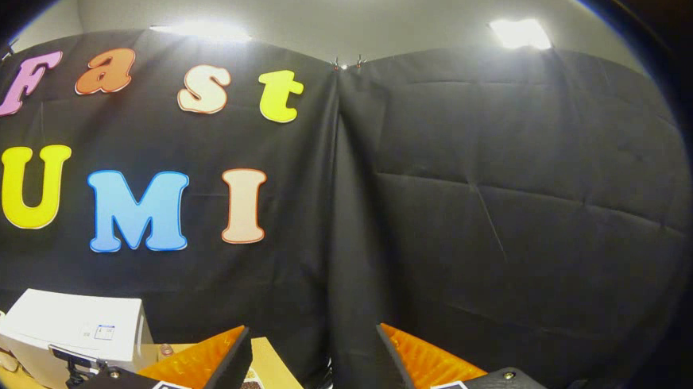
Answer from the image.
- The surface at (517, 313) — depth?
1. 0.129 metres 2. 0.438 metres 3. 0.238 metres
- 2
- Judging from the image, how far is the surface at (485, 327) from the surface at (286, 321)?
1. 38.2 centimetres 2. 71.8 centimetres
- 2
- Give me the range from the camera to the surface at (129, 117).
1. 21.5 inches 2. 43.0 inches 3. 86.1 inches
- 1
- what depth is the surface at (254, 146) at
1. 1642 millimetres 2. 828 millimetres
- 2
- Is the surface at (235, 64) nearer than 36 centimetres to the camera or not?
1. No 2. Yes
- 1
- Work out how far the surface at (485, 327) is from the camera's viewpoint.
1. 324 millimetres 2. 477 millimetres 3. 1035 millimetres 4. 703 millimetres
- 2
